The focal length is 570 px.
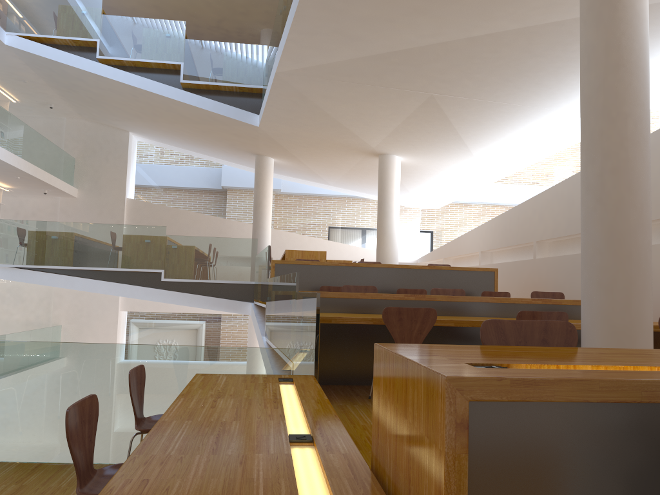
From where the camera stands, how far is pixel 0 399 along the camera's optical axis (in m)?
3.68

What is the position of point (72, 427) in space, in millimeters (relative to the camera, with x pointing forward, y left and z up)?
(2100, 946, -662)

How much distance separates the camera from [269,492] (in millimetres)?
1543

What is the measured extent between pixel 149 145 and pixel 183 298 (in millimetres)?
6290

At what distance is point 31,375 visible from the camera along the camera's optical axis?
146 inches

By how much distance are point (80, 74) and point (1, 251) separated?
347cm

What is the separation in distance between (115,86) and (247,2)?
3.51m

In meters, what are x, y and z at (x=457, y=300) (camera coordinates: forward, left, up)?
(5.04, -1.13, -0.46)

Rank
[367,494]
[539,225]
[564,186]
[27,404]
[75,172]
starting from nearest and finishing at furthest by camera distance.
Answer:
[367,494] < [27,404] < [564,186] < [539,225] < [75,172]

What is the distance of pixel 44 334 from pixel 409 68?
404 inches

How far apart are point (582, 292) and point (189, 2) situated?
1133 centimetres

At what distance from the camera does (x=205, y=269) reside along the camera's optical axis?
33.1ft

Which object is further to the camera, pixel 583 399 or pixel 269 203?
pixel 269 203

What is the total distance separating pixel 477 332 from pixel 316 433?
3105 mm

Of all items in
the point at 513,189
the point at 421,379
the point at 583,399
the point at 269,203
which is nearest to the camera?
the point at 583,399

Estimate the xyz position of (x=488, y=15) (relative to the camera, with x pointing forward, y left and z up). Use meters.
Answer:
(5.24, -1.45, 2.13)

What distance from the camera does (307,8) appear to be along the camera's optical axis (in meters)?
5.31

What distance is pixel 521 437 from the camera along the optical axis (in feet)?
3.87

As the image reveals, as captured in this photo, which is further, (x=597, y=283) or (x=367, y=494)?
(x=597, y=283)

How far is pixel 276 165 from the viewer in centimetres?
1394

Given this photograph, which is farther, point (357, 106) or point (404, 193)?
point (404, 193)

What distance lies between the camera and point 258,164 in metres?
13.0

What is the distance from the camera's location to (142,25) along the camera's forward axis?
33.8 ft
